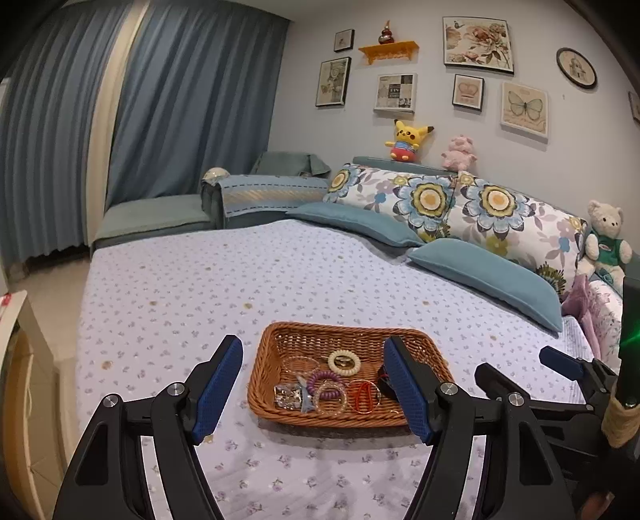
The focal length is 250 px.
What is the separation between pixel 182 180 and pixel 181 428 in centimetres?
234.5

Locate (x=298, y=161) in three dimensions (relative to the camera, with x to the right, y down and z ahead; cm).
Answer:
(-12.9, -89.8, 183.2)

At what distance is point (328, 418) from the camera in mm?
246

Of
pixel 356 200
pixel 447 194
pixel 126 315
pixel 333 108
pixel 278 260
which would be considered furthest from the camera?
pixel 333 108

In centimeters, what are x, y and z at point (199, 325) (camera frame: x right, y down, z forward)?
(-22.8, 10.2, 44.7)

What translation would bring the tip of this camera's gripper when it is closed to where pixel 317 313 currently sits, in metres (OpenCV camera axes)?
(0.006, 0.054, 0.420)

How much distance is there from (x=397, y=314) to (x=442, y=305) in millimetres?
163

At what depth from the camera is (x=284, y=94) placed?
1962 millimetres

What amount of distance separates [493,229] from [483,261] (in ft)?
0.643

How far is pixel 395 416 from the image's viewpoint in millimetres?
253

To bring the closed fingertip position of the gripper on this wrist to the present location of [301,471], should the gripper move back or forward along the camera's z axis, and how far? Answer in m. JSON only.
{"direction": "forward", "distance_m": 0.092}

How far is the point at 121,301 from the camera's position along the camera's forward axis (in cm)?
44.7

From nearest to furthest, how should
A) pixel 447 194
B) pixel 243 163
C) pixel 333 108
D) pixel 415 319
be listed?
pixel 415 319 → pixel 447 194 → pixel 333 108 → pixel 243 163

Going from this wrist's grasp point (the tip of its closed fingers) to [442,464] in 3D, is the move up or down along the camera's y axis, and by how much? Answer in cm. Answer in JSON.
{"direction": "down", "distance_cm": 2.1}

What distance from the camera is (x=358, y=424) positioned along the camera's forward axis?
0.244 metres

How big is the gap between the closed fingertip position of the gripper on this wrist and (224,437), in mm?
236

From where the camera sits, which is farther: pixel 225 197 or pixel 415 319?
pixel 225 197

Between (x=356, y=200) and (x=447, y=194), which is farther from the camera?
(x=356, y=200)

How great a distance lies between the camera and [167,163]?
1.747m

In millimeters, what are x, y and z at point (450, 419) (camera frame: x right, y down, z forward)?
(47, 50, 65)

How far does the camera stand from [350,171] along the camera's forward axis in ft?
4.378

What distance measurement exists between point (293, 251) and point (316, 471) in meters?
0.735

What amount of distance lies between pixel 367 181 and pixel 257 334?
3.405ft

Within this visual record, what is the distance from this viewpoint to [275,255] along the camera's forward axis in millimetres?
828

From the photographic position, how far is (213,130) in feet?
6.108

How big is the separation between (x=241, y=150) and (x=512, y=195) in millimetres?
2268
